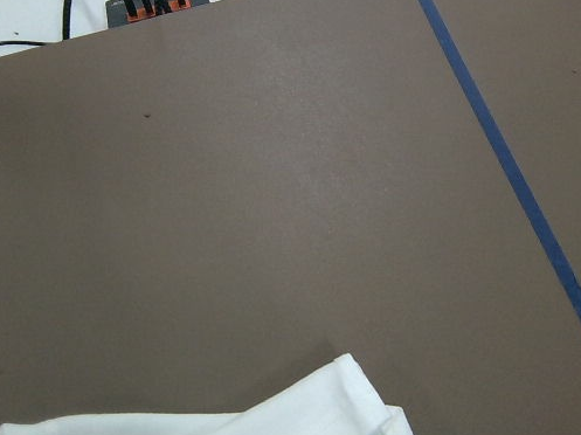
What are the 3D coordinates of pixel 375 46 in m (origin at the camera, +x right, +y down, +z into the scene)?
(0.060, -0.121, 0.379)

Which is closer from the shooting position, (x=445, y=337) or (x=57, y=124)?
(x=445, y=337)

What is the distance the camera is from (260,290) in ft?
1.046

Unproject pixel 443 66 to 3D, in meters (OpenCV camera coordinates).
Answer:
(0.107, -0.105, 0.372)

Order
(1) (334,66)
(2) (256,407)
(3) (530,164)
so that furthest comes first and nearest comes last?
(1) (334,66) > (3) (530,164) > (2) (256,407)

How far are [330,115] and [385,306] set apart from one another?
0.430 ft

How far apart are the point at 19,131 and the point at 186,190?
0.397 ft

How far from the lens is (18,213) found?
1.102 feet

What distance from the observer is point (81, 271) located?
1.060ft

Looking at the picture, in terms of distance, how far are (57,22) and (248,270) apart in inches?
13.91

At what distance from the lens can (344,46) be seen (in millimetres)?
379

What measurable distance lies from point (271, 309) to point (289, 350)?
0.082ft

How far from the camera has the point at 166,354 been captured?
0.307m

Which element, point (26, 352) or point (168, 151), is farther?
point (168, 151)

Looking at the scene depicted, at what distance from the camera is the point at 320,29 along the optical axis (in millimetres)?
384

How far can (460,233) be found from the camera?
1.083ft

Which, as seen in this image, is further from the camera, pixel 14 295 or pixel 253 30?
pixel 253 30

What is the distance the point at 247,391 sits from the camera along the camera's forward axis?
0.301 meters

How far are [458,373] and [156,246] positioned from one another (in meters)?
0.189

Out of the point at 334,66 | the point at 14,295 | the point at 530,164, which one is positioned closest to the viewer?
the point at 14,295

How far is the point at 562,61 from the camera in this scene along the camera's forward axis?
0.373 meters

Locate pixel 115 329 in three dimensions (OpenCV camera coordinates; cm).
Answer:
(-10.0, 6.4, 31.2)

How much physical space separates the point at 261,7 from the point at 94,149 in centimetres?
15.8
